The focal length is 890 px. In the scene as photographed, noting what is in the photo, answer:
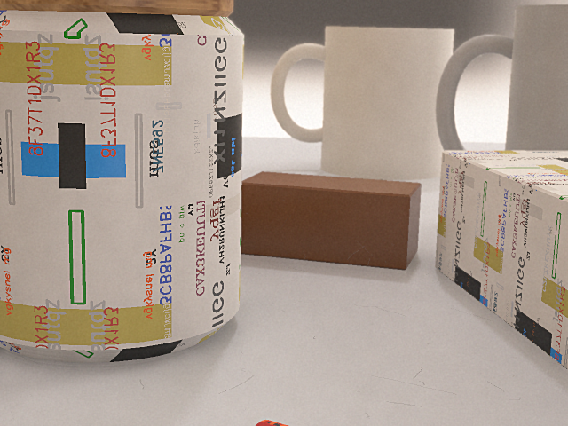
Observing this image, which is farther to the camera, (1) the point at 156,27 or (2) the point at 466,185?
(2) the point at 466,185

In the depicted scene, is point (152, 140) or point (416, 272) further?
point (416, 272)

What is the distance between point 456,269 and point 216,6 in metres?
0.148

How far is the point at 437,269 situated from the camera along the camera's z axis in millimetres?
370

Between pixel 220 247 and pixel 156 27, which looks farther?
pixel 220 247

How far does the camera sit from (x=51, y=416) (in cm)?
22.3

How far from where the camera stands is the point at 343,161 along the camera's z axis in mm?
595

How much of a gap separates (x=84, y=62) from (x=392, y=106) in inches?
14.26

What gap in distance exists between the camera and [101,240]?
0.246 m

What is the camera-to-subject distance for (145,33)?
0.781 feet

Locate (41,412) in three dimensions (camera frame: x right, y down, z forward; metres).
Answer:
(-0.061, 0.050, 0.225)

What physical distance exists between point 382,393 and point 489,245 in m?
0.094

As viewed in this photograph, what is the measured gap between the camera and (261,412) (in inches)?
8.99

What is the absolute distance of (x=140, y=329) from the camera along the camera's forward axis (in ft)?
0.833

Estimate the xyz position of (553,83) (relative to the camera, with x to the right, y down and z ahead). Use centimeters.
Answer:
(12.4, -6.0, 41.2)

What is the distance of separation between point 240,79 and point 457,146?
0.216 m

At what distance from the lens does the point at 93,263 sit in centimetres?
24.7

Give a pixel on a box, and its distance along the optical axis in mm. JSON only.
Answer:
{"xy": [330, 219], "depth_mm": 371}
